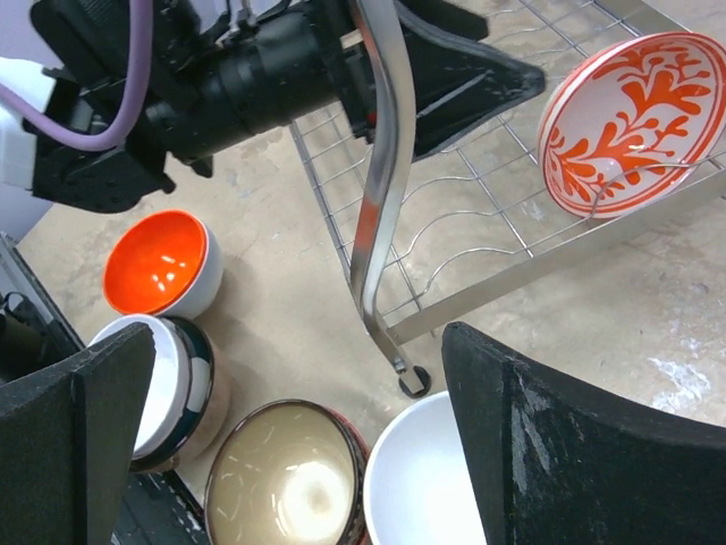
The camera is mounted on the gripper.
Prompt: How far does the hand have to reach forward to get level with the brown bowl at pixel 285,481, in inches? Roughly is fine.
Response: 1 in from the fingertips.

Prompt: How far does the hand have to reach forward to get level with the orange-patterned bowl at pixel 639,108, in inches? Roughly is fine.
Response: 8 in from the fingertips.

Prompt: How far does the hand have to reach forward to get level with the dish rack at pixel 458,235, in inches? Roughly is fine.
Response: 8 in from the fingertips.

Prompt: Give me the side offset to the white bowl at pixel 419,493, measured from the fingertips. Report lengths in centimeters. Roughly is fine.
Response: It comes to 7 cm right.

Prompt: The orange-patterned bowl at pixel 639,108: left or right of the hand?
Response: Right!

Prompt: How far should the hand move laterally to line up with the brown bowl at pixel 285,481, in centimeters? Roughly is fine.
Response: Best guess: 1 cm left.

